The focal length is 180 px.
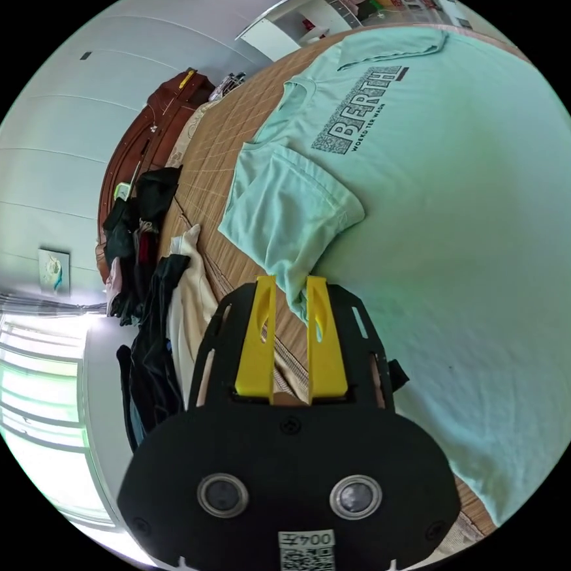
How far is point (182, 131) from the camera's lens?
3.736 feet

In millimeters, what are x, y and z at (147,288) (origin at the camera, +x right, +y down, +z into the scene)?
(-836, 22, 937)

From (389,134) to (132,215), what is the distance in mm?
1598

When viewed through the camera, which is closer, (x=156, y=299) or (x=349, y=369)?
(x=349, y=369)

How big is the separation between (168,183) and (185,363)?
4.284ft

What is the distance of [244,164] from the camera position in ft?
1.13

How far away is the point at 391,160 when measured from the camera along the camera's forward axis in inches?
6.08

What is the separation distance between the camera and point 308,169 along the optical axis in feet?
0.76

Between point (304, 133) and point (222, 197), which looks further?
point (222, 197)

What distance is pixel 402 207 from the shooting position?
0.482ft

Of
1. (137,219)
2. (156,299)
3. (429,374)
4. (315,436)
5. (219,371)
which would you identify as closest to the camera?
(315,436)

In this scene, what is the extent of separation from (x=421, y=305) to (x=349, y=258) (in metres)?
0.08

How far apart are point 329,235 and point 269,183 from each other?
0.17 m

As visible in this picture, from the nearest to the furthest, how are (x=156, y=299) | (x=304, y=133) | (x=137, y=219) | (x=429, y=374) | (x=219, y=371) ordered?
1. (x=219, y=371)
2. (x=429, y=374)
3. (x=304, y=133)
4. (x=156, y=299)
5. (x=137, y=219)

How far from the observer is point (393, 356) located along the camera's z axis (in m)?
0.14

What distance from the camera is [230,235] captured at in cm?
32.5

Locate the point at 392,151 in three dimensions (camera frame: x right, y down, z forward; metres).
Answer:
(0.119, -0.150, 0.153)

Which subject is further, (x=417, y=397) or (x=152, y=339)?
(x=152, y=339)

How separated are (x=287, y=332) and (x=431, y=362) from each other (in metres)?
0.16

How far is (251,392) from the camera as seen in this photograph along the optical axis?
2.43 inches

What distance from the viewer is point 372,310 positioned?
0.16 meters

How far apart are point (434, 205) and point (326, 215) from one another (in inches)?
4.63

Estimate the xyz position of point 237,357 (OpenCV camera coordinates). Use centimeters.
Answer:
(-2.0, 3.0, 7.3)
